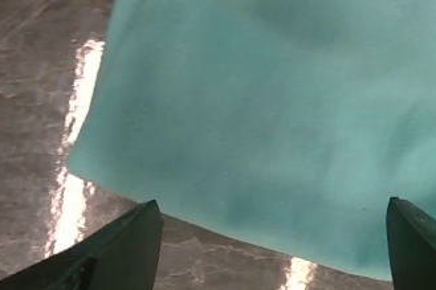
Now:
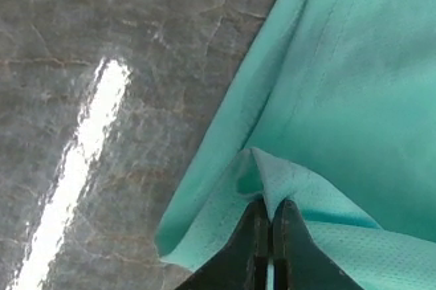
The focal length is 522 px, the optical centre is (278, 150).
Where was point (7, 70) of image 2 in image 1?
out of view
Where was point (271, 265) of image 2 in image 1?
on the gripper
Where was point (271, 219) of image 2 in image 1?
on the gripper
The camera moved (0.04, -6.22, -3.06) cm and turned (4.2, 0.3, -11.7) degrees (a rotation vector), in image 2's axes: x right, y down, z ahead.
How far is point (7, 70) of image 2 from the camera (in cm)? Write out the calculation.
Match in image 1: out of view, so can't triangulate
Estimated depth ≈ 18.8 cm
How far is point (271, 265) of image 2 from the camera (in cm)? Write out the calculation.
Match in image 1: it moves with the camera, so can't triangulate
Estimated depth ≈ 10.0 cm
